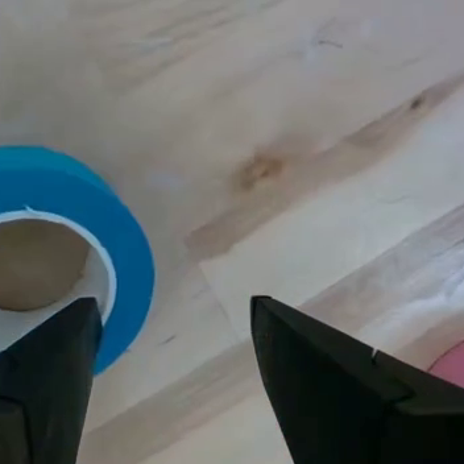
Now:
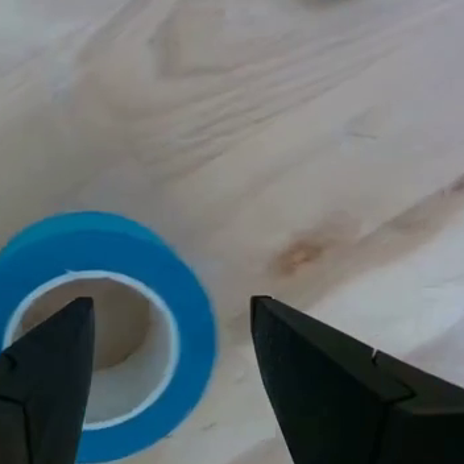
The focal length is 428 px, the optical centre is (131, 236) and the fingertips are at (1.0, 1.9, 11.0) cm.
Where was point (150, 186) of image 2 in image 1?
[107, 94]
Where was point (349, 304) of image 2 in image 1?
[306, 220]
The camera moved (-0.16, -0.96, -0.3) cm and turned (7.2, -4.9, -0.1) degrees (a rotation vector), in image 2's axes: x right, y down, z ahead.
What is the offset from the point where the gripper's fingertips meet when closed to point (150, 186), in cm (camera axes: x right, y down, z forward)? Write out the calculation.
Match in image 1: (107, 94)
Lens distortion: small
With the camera's turn undone = (107, 94) rotated by (-7.2, 4.9, 0.1) degrees = (144, 152)
Disparity in y = 152 - 186 = -34 px
Pixels from centre = 152 - 236 = -84 px
Depth = (focal length * move down - pixels from centre * move ahead) / disparity = (428 * (-0.96) - (-84) * (-0.3)) / (-34) = (-410.88 - 25.2) / (-34) = -436.08 / (-34) = 12.8 cm
Right of the camera = (x - centre x) * depth / focal length = (150 - 131) * 12.8 / 428 = 0.6 cm
Down from the camera = (y - centre y) * depth / focal length = (186 - 236) * 12.8 / 428 = -1.5 cm
From the fingertips = (right, down, depth) - fingertips = (0.6, -1.5, 12.8) - (1.0, 1.9, 11.0) = (-0.4, -3.4, 1.8) cm
Between the fingers? no
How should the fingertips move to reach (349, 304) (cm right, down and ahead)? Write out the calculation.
Match in image 1: (306, 220)
Lens distortion: small
With the camera's turn undone = (306, 220) rotated by (-7.2, 4.9, 0.1) degrees = (351, 275)
Disparity in y = 275 - 304 = -29 px
Pixels from centre = 275 - 236 = 39 px
Depth = (focal length * move down - pixels from centre * move ahead) / disparity = (428 * (-0.96) - 39 * (-0.3)) / (-29) = (-410.88 - (-11.7)) / (-29) = -399.18 / (-29) = 13.8 cm
Right of the camera = (x - centre x) * depth / focal length = (349 - 131) * 13.8 / 428 = 7.0 cm
Down from the camera = (y - centre y) * depth / focal length = (304 - 236) * 13.8 / 428 = 2.2 cm
From the fingertips = (right, down, depth) - fingertips = (7.0, 2.2, 13.8) - (1.0, 1.9, 11.0) = (6.0, 0.3, 2.8) cm
Between the fingers? no
